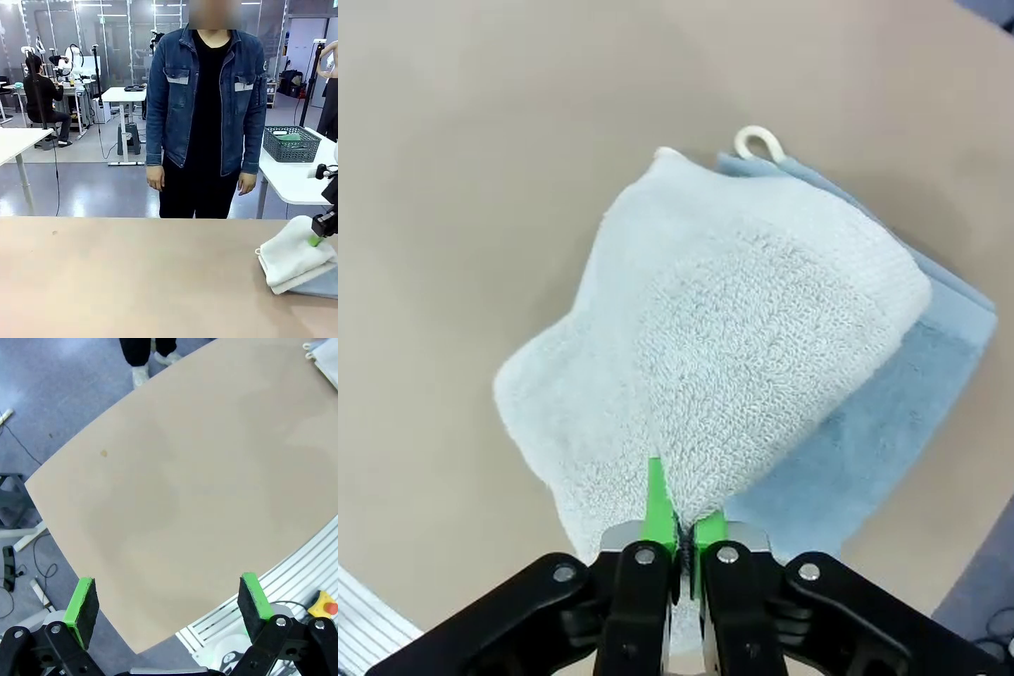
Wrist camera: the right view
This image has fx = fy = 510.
**Estimate the camera's range to the surface at (372, 624).
1) 9.4 inches
2) 20.1 inches**
2)

**Which is farther out, the white towel at (725, 354) or the surface at (876, 183)?
1) the white towel at (725, 354)
2) the surface at (876, 183)**
2)

**Say the depth of the blue-grey towel at (909, 396).
1) 9.6 inches
2) 4.6 inches
3) 6.6 inches
4) 13.9 inches**
1)

**Give the depth of the surface at (804, 377) relative to the camera.
1) 3.2 inches
2) 5.6 inches**
2)

**What's the depth to the surface at (848, 124)?
1) 10.6 inches
2) 5.6 inches**
1)

**Range to the surface at (948, 137)?
1) 10.3 inches
2) 5.9 inches**
1)

**From the camera, how far is the surface at (537, 285)?
1) 23.7 inches
2) 11.9 inches
3) 47.3 inches**
2)

